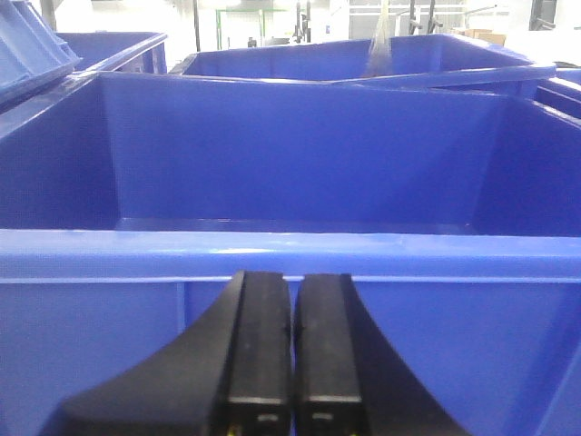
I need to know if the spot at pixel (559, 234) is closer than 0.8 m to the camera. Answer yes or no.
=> Yes.
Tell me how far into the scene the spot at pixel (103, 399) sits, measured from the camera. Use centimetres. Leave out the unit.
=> 6.3
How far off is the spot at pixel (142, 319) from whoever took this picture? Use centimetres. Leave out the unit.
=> 19.0
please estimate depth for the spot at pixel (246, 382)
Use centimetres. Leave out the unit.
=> 7.8
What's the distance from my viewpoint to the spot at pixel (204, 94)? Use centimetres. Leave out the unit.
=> 47.5
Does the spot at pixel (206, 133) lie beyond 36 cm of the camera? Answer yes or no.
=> Yes.
